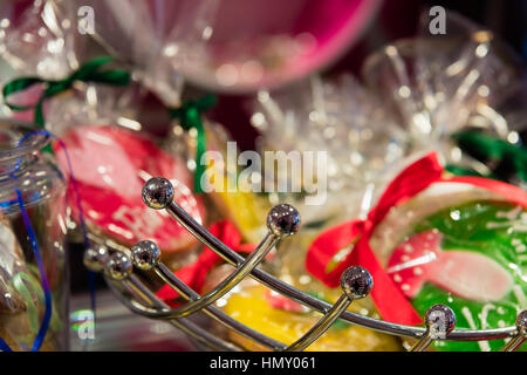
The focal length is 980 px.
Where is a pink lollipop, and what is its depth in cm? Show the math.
Location: (123, 183)
Opposite edges: (68, 133), (191, 243)
Size in pixels = √((191 − 68)² + (243 − 133)²) = 165 px
Real size ≈ 9.1 cm
Distance = focal length × real size / size in pixels = 980 × 9.1 / 165 = 54.0 cm
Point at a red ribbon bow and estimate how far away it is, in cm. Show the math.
Location: (206, 260)
Opposite edges: (164, 300), (237, 231)
Size in pixels = √((237 − 164)² + (300 − 231)²) = 100 px
Real size ≈ 5.3 cm
Distance = focal length × real size / size in pixels = 980 × 5.3 / 100 = 51.9 cm
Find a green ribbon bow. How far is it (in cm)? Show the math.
Location: (194, 121)
Opposite edges: (192, 100), (200, 191)
Size in pixels = √((200 − 192)² + (191 − 100)²) = 91 px
Real size ≈ 5.4 cm
Distance = focal length × real size / size in pixels = 980 × 5.4 / 91 = 58.2 cm
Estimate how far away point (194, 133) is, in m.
0.58
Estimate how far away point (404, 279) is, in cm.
48.4
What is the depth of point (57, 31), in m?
0.56
